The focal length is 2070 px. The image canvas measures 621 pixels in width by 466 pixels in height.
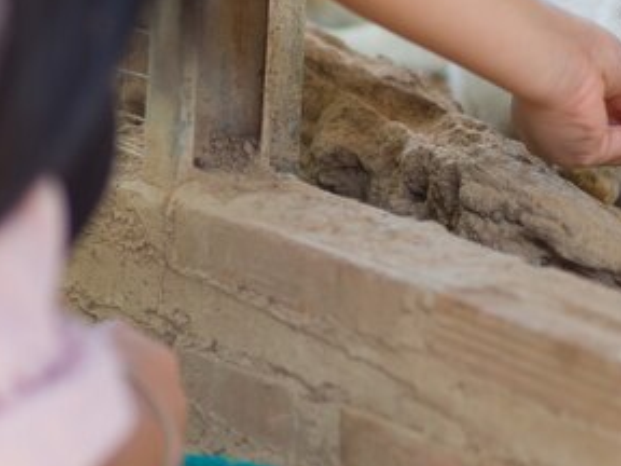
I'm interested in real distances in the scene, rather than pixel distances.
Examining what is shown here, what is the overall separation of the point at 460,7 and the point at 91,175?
501 mm

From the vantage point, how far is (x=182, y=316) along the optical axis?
286 centimetres

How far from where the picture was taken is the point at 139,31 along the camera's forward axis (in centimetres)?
303

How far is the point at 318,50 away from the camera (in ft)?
11.9

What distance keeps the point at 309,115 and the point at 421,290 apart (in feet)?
3.67

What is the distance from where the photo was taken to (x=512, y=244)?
2.88 metres

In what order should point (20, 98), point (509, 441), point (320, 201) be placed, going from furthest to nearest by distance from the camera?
point (320, 201)
point (509, 441)
point (20, 98)

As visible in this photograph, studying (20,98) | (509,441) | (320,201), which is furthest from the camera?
(320,201)

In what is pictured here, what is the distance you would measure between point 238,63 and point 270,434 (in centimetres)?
55

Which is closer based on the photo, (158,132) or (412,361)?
(412,361)

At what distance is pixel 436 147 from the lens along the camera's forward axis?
3.08 m

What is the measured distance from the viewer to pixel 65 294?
309 centimetres

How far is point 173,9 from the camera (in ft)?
9.37

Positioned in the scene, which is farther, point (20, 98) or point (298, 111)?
point (298, 111)

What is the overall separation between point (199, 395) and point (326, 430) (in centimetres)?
29

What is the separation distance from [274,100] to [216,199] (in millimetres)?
207

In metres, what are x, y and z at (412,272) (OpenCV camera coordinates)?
(0.12, 0.05, 2.47)

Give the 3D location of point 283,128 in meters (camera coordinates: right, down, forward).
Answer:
(-0.04, -0.15, 2.96)

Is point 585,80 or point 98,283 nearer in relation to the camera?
point 585,80

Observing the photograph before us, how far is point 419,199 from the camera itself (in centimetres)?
309

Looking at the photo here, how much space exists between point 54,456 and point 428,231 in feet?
3.63

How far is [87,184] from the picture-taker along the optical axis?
1.78m

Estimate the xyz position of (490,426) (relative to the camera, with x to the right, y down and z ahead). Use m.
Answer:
(0.20, 0.22, 2.35)
